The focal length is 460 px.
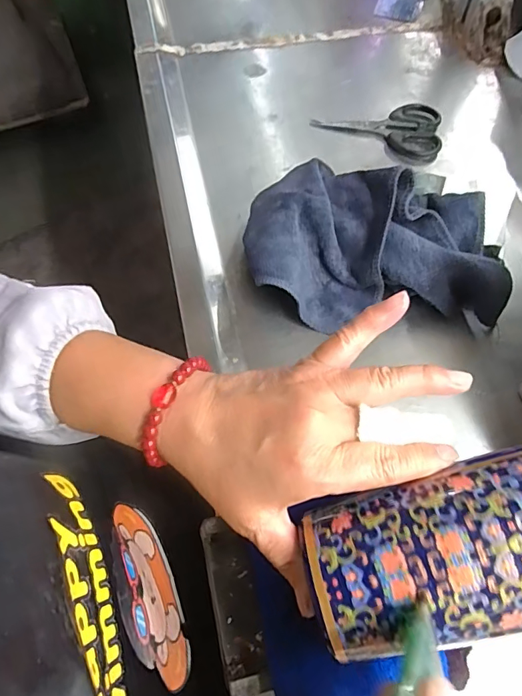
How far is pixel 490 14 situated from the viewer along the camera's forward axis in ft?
1.765

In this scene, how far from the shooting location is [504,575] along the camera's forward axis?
0.181m

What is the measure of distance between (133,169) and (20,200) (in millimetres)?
392

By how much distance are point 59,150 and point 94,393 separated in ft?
4.887

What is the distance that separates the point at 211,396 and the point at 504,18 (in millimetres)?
562

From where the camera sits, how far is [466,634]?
7.34 inches

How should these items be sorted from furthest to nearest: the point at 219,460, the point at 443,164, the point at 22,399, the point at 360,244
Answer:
the point at 443,164 → the point at 360,244 → the point at 22,399 → the point at 219,460

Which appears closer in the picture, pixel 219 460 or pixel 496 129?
pixel 219 460

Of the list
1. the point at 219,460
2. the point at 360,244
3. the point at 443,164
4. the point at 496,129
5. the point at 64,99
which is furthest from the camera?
the point at 64,99

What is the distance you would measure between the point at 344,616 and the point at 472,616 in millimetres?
55

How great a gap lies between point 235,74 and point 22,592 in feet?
1.806

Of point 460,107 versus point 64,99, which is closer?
point 460,107

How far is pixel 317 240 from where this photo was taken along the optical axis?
0.401 metres

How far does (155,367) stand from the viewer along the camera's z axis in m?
0.253

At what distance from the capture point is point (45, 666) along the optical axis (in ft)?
0.434

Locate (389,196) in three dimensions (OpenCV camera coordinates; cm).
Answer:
(10.1, -11.5, 36.8)

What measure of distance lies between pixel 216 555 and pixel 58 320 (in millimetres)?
176

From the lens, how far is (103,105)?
1465 millimetres

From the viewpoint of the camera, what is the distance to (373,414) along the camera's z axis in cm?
22.5

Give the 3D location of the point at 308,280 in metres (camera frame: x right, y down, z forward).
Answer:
(0.041, -0.054, 0.394)

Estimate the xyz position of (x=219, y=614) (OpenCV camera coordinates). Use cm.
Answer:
(-2.6, 17.1, 27.4)

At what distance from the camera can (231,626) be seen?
0.886 feet

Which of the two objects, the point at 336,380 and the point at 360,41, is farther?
the point at 360,41
